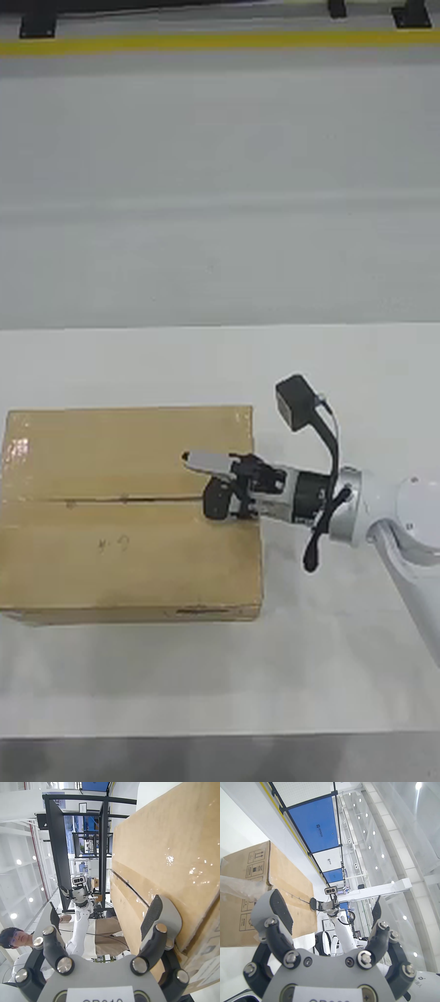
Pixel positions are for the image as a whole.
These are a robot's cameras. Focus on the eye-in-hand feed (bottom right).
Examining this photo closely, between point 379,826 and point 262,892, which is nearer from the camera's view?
point 262,892

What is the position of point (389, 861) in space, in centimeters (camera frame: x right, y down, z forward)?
(316.4, -163.8, 520.1)

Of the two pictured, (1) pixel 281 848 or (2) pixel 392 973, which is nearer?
(2) pixel 392 973

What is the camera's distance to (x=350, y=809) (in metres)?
6.683

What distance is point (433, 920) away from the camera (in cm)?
392.4

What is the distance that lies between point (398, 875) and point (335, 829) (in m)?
4.171

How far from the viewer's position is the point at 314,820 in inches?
88.37

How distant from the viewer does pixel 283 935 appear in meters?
0.077

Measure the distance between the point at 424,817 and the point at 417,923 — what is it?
4429mm

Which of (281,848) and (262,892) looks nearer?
(262,892)

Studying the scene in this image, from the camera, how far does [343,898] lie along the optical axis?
602.1 centimetres

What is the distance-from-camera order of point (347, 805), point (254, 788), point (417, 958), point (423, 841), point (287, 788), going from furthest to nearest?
point (347, 805), point (417, 958), point (423, 841), point (287, 788), point (254, 788)

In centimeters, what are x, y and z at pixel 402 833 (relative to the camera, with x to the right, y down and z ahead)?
(338.4, -274.1, 446.2)

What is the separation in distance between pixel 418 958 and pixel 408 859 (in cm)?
467.4

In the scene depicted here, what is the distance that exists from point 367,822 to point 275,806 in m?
5.903

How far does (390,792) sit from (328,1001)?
22.523 ft

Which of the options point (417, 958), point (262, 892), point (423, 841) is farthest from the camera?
point (417, 958)

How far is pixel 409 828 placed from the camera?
13.146 ft

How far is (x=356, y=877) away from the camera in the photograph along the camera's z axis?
6379 millimetres

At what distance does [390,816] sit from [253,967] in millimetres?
6774

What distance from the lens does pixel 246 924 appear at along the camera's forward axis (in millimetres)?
185

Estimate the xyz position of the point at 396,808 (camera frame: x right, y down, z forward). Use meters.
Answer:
(3.040, -3.831, 4.208)

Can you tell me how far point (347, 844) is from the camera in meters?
6.257
